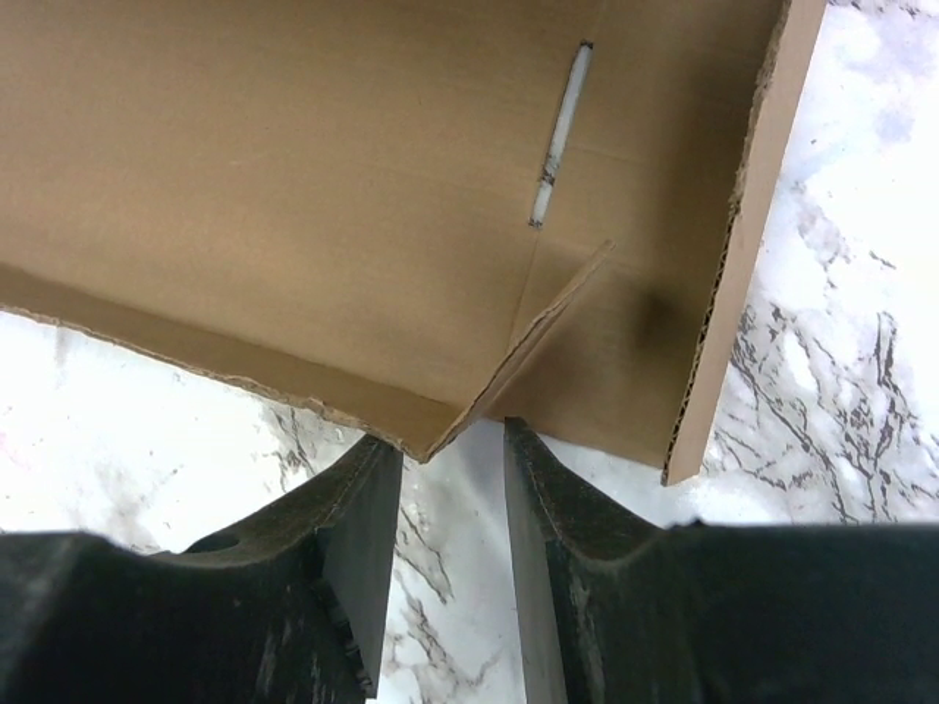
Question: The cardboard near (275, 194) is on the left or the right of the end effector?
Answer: left

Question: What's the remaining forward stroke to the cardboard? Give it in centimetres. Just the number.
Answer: 7.9

